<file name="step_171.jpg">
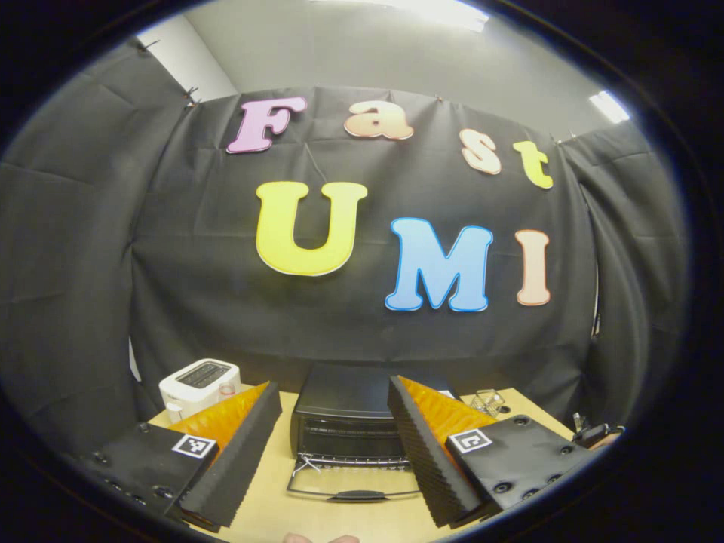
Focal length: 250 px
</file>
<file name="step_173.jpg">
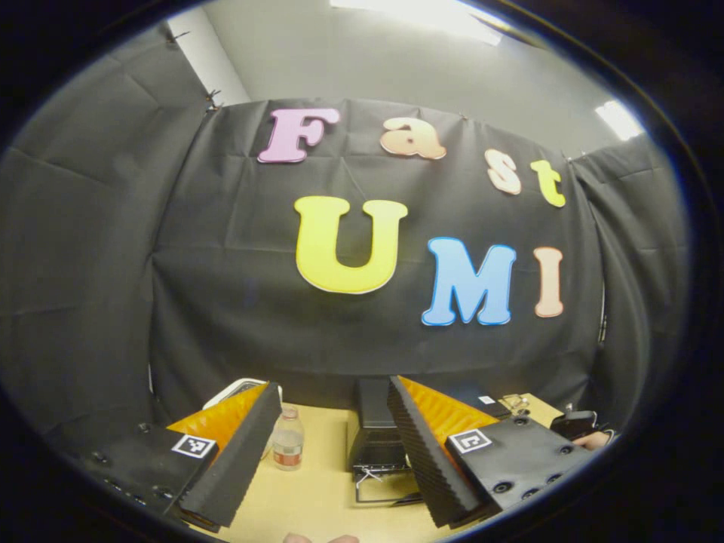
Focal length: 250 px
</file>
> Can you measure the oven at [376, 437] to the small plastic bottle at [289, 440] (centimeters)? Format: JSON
{"answer_cm": 16.9}
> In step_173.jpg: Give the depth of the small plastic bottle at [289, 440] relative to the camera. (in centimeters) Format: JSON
{"answer_cm": 33.7}
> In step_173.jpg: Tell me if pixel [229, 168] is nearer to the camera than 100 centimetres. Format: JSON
{"answer": true}
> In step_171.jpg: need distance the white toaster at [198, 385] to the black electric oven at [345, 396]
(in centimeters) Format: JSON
{"answer_cm": 32.9}
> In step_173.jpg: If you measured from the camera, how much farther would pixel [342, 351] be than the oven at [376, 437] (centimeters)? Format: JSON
{"answer_cm": 34.5}
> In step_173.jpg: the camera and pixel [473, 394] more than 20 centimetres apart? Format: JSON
{"answer": true}
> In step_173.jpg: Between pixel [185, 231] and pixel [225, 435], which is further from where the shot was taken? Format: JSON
{"answer": "pixel [185, 231]"}
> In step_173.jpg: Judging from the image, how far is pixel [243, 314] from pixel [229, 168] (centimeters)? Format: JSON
{"answer_cm": 62.3}
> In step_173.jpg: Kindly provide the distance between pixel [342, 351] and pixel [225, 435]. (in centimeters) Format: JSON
{"answer_cm": 67.6}
